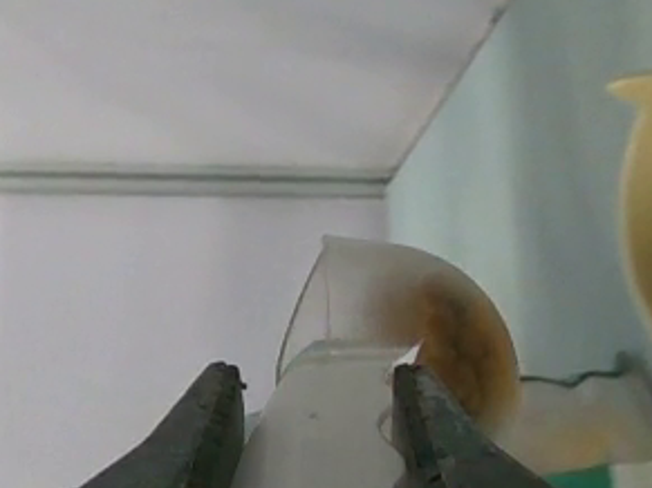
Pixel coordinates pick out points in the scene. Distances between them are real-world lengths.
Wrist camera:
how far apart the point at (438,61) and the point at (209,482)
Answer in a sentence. The point at (438,61) and the point at (209,482) sit about 83.3 cm from each other.
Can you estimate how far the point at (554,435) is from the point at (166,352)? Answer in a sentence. The straight-line distance between the point at (166,352) and the point at (554,435) is 65.3 cm.
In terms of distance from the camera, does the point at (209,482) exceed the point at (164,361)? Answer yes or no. No.
